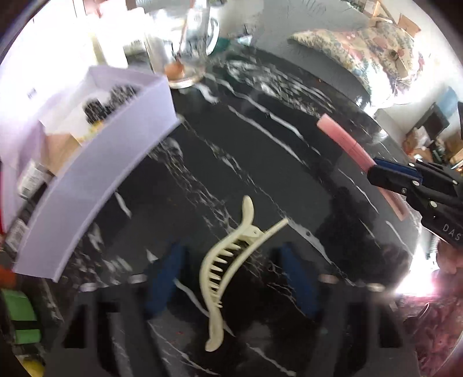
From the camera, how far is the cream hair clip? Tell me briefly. The camera is 4.8 in from the cream hair clip.
